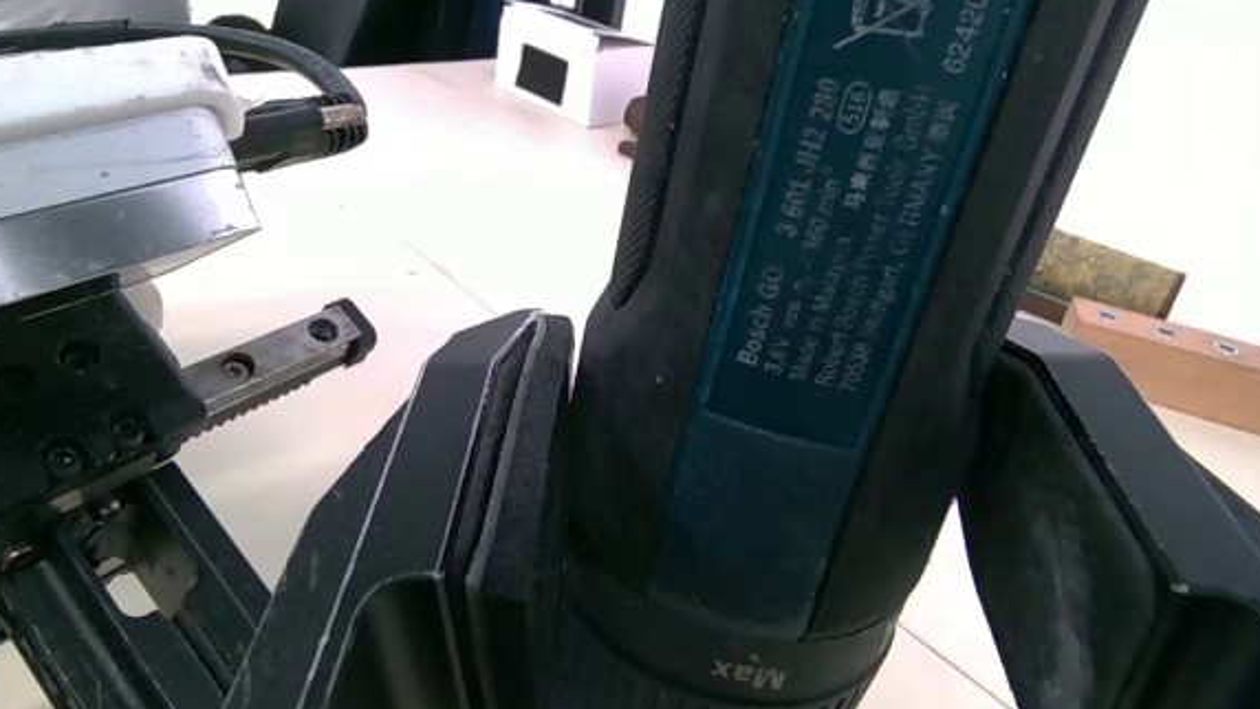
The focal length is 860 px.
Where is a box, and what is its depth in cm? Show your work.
Location: (567, 62)
Endpoints: (550, 110), (586, 20)
Size in the image = √((586 − 550)² + (110 − 20)²) = 97 px
Physical size ≈ 7.9 cm
Distance from the camera = focal length × physical size / size in the image = 860 × 7.9 / 97 = 70.0 cm
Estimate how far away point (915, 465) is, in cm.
7.3
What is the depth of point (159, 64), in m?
0.11
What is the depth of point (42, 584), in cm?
12.4
